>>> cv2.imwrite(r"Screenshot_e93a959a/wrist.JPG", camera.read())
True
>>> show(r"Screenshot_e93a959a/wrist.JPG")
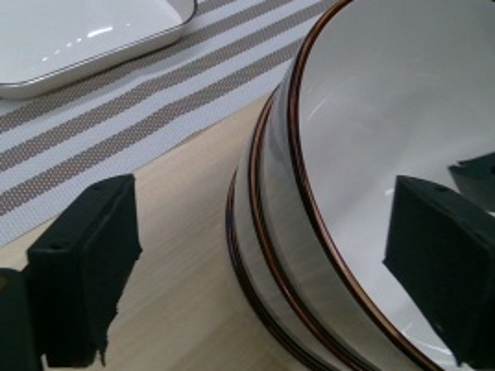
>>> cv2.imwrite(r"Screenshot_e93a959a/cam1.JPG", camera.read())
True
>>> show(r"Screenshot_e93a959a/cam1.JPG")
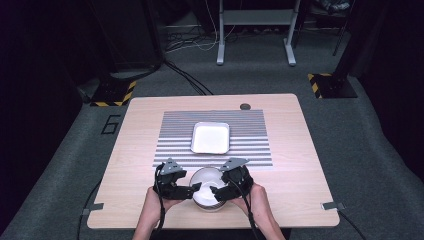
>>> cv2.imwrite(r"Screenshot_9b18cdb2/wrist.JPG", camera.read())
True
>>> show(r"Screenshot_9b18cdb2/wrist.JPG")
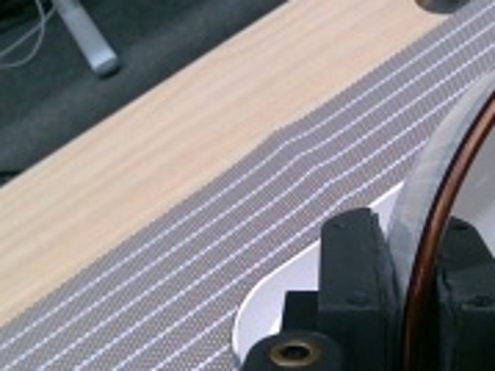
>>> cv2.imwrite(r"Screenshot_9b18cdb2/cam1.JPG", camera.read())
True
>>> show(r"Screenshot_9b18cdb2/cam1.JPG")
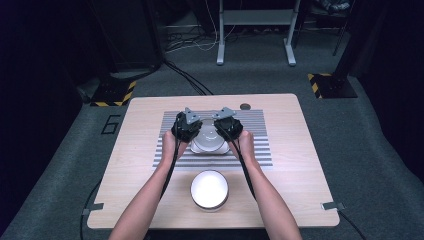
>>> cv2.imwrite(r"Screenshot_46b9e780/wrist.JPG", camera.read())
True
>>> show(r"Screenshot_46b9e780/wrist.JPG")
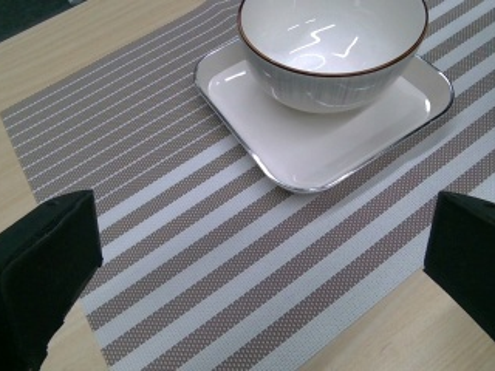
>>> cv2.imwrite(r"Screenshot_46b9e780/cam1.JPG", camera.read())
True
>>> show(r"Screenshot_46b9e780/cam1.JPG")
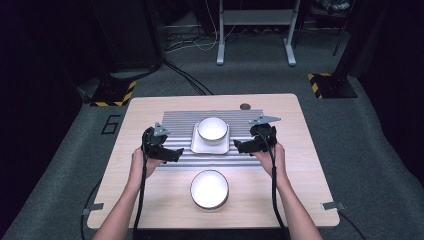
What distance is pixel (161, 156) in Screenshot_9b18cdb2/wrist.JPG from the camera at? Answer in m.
It's roughly 0.346 m from the lens.

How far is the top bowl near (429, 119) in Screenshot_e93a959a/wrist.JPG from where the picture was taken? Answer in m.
The depth is 0.156 m.

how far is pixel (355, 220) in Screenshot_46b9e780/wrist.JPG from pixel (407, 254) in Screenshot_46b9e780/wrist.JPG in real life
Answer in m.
Looks like 0.036 m.

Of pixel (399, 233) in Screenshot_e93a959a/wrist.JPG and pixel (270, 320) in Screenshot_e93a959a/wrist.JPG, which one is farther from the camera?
Looks like pixel (270, 320) in Screenshot_e93a959a/wrist.JPG.

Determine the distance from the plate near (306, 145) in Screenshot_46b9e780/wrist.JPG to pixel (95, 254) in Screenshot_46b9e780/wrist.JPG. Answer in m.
Somewhere around 0.185 m.

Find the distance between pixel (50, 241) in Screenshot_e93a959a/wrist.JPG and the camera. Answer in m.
The camera is 0.071 m from pixel (50, 241) in Screenshot_e93a959a/wrist.JPG.

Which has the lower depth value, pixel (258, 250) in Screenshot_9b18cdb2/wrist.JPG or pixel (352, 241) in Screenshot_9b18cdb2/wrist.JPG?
Pixel (352, 241) in Screenshot_9b18cdb2/wrist.JPG, it seems.

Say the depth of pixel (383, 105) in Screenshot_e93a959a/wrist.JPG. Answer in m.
0.152 m from the camera.

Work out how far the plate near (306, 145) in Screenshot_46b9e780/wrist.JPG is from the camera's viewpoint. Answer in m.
Estimated at 0.245 m.

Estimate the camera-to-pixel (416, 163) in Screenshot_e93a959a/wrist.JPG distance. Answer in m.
The camera is 0.164 m from pixel (416, 163) in Screenshot_e93a959a/wrist.JPG.

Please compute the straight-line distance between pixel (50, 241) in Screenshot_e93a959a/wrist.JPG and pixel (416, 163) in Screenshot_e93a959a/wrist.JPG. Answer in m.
0.141 m

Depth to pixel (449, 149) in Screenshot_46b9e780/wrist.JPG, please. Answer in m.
0.238 m.

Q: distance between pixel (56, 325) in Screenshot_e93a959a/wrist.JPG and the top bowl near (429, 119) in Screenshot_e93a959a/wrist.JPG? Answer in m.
Best guess: 0.144 m.

